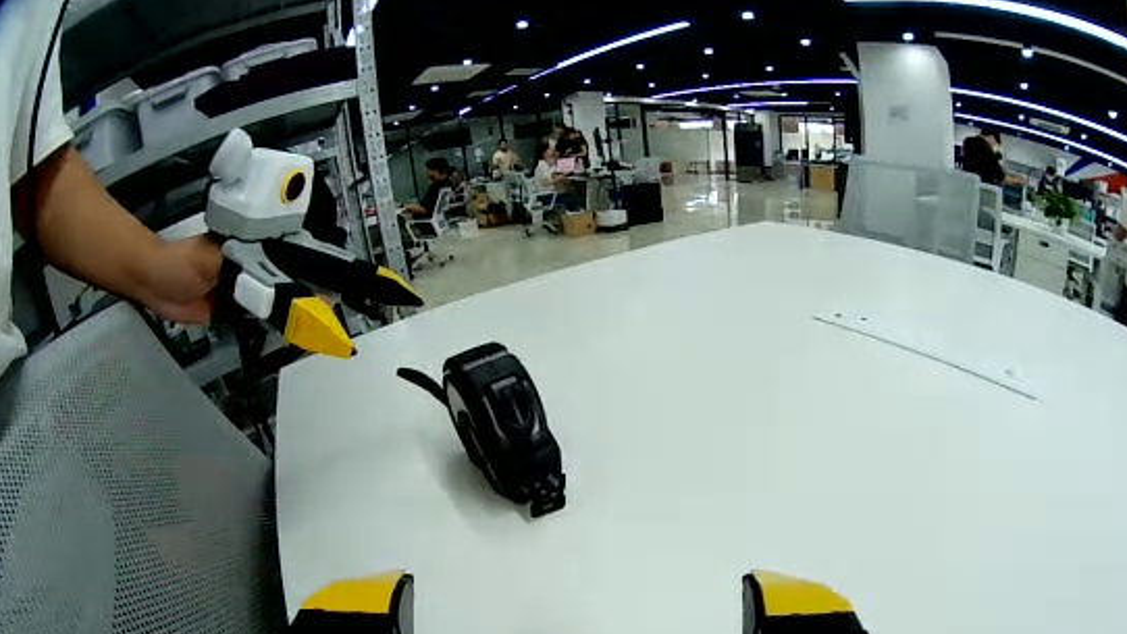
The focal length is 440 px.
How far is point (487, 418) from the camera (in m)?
0.256
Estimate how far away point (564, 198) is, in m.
4.689
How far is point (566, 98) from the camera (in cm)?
516.3
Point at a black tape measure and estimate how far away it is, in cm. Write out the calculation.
Location: (489, 391)
Endpoints: (451, 358), (564, 494)
Size in the image = √((564 − 451)² + (494 − 358)²) = 177 px
True size ≈ 10.8 cm
Depth = focal length × true size ÷ size in the image = 440 × 10.8 ÷ 177 = 26.8 cm
